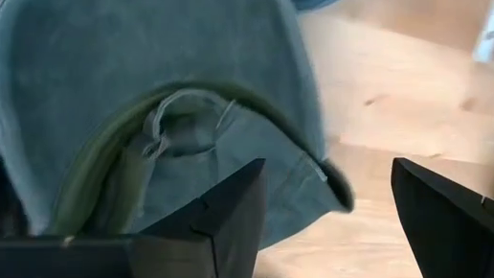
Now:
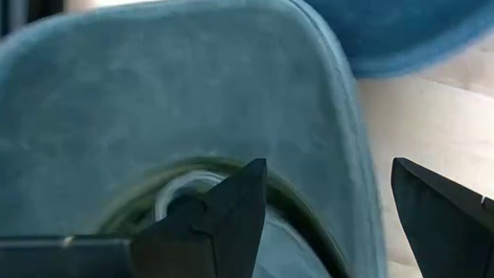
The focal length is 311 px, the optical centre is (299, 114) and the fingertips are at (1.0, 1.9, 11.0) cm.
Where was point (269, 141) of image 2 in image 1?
[234, 65]
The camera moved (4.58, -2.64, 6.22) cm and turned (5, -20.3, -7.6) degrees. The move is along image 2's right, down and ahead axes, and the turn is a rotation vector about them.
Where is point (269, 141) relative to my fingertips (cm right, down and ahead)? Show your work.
Same point in image 1: (234, 65)
Lens distortion: small
Corrected for the turn = (234, 65) rotated by (-5, 20.3, 7.6) degrees = (350, 92)
Parallax in x = 350 − 269 = 81 px
Pixels from centre = 350 − 299 = 51 px
Depth = (focal length × move right − pixels from centre × move ahead) ÷ parallax = (311 × 4.58 − 51 × 6.22) ÷ 81 = (1424.38 − 317.22) ÷ 81 = 1107.16 ÷ 81 = 13.7 cm
Right of the camera = (x − centre x) × depth ÷ focal length = (269 − 299) × 13.7 ÷ 311 = -1.3 cm
Down from the camera = (y − centre y) × depth ÷ focal length = (141 − 114) × 13.7 ÷ 311 = 1.2 cm
Offset = (right, down, depth) − fingertips = (-1.3, 1.2, 13.7) − (1.0, 1.9, 11.0) = (-2.3, -0.7, 2.7) cm
Between the fingers? no
